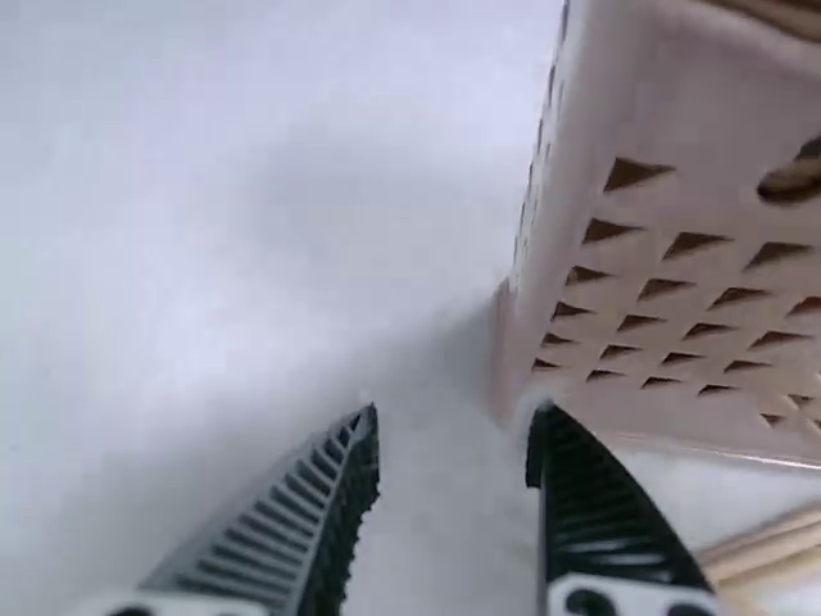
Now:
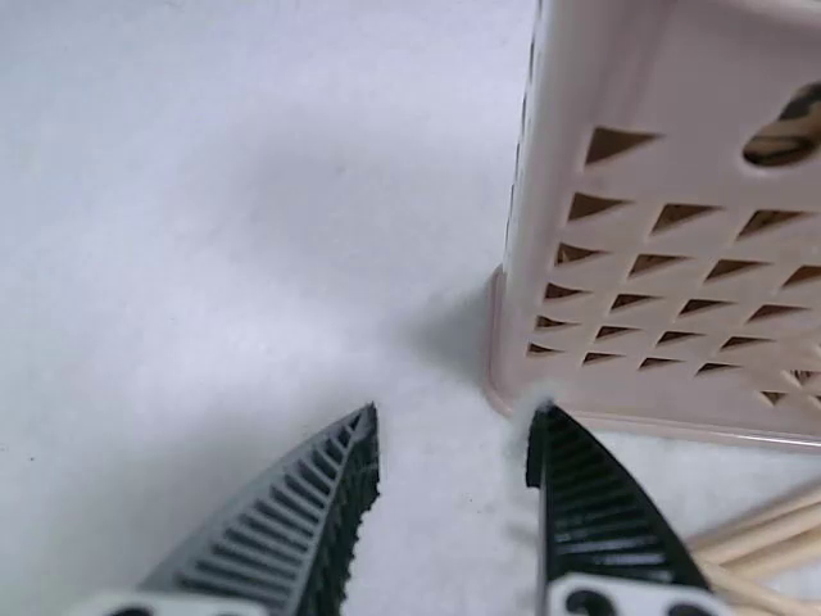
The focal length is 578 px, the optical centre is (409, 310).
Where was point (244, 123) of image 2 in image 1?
[256, 129]
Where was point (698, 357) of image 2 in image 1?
[700, 378]
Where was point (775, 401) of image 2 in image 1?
[773, 423]
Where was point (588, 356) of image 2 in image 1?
[592, 372]
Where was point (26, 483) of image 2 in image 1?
[31, 480]
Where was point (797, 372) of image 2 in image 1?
[795, 397]
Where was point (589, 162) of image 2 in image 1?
[607, 190]
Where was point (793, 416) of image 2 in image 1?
[791, 438]
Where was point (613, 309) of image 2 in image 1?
[621, 329]
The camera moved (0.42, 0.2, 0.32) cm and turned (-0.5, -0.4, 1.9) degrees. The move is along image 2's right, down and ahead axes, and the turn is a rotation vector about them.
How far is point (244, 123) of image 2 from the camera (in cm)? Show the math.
In image 1: (256, 129)
Lens distortion: small
Without the rotation = (256, 129) rotated by (0.5, 0.4, -1.9) degrees = (254, 129)
Parallax in x = 254 - 244 = 10 px
Pixels from centre = 254 - 409 = -155 px
Depth = (focal length × move right - pixels from centre × move ahead) / parallax = (578 × 0.42 - (-155) × 0.32) / 10 = (242.76 - (-49.6)) / 10 = 292.36 / 10 = 29.2 cm
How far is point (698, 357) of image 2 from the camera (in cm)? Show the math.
In image 1: (700, 378)
Lens distortion: small
Without the rotation = (700, 378) rotated by (0.5, 0.4, -1.9) degrees = (707, 363)
Parallax in x = 707 - 698 = 9 px, too small to triangulate
Depth by eye ≈ 14.8 cm
